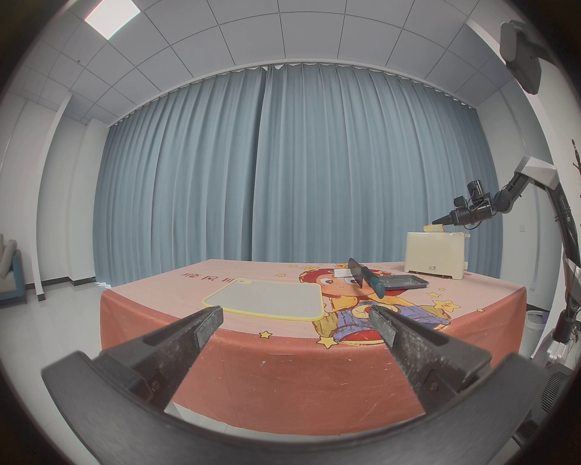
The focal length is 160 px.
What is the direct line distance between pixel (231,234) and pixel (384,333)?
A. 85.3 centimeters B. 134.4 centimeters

B. 134.4 centimeters

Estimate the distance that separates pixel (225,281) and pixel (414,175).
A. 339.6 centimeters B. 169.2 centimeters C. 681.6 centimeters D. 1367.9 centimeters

B. 169.2 centimeters

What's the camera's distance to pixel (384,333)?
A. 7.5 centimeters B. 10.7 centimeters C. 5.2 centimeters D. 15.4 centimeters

A. 7.5 centimeters

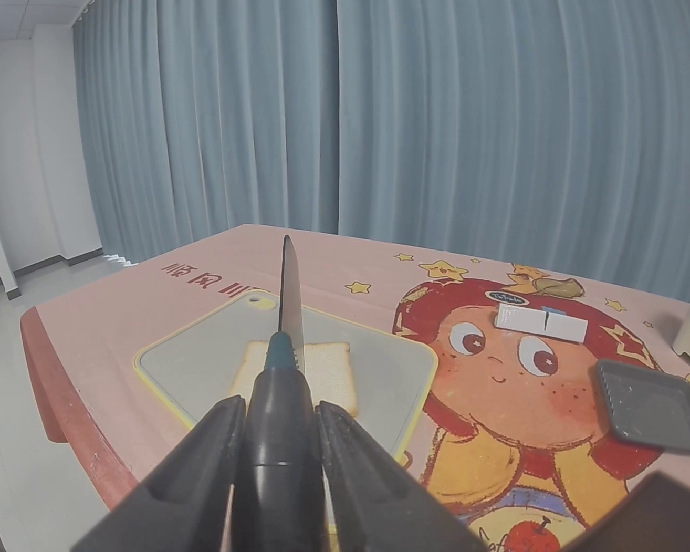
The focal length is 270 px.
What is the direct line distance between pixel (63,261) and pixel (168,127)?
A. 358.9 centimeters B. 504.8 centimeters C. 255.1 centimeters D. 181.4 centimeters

C. 255.1 centimeters

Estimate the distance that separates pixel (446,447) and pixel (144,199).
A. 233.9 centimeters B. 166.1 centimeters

A. 233.9 centimeters

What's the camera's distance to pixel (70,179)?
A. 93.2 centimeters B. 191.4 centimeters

B. 191.4 centimeters

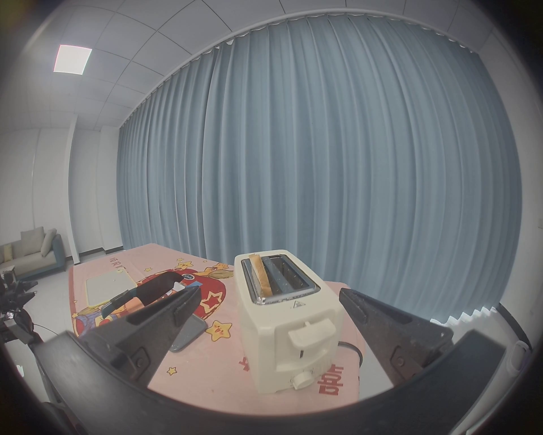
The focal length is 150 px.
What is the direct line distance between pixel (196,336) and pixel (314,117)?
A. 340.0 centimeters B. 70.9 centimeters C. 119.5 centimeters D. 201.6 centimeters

C. 119.5 centimeters

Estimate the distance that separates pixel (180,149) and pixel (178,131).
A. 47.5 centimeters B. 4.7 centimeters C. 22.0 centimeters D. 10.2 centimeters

C. 22.0 centimeters

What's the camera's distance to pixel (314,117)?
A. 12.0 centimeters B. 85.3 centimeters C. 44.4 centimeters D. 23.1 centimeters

B. 85.3 centimeters

